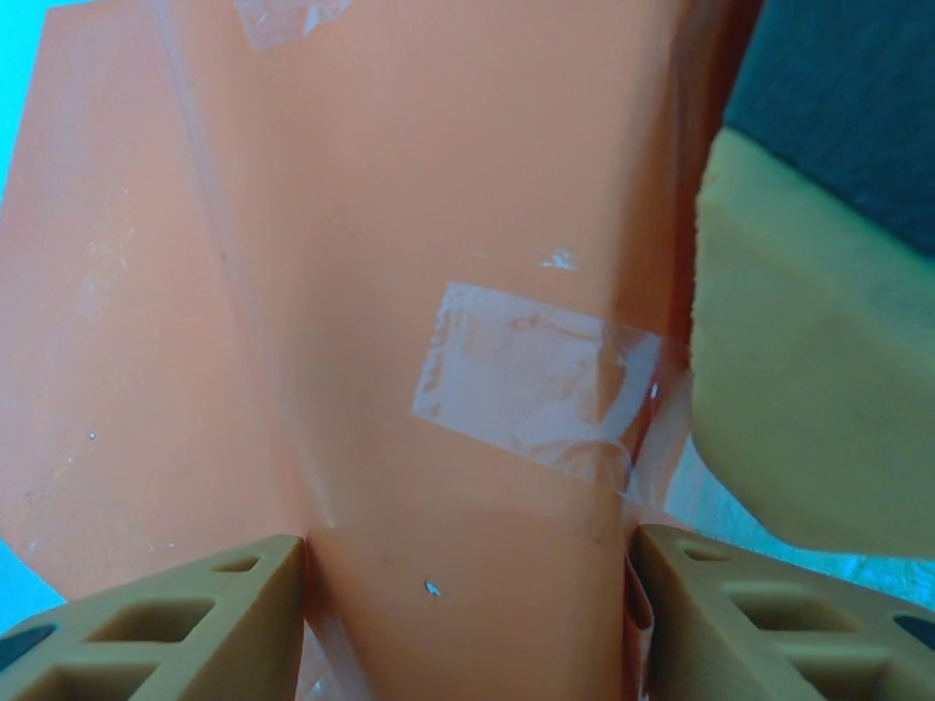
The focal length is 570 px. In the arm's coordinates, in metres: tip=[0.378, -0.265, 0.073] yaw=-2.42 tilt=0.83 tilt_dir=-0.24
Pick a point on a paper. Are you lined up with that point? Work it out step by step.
Paper: pixel (364, 292)
Going straight down, the gripper lands at: (466, 554)
Error right in the image: about -0.005 m
Error up in the image: about 0.040 m
Image right, in the arm's axes = (cos(yaw), sin(yaw)) = (cos(-2.42), sin(-2.42)) = (-0.751, -0.661)
Image up, in the arm's axes = (-sin(yaw), cos(yaw)) = (0.661, -0.751)
Move = error right * image right + error up * image up = -0.005 * (-0.751, -0.661) + 0.040 * (0.661, -0.751) = (0.030, -0.027) m
Goal = tip + move = (0.378, -0.265) + (0.030, -0.027) = (0.408, -0.292) m
Length of the move = sqrt(0.030^2 + (-0.027)^2) = 0.040 m
Lined up (within 0.02 m)? 0.040 >= 0.02, so no
